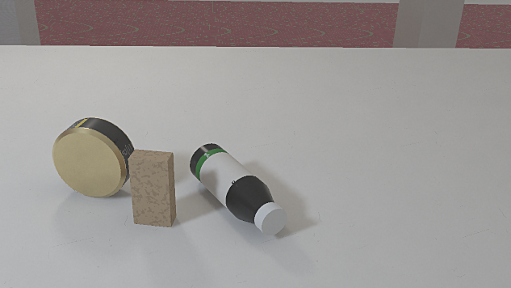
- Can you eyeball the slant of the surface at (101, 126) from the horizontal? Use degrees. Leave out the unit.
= 18
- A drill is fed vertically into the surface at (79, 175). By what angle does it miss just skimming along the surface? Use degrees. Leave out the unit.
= 0
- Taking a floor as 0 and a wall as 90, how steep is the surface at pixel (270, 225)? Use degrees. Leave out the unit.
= 90
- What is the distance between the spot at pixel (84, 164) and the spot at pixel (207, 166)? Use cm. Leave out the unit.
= 13
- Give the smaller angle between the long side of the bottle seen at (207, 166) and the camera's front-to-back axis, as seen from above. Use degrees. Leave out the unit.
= 33
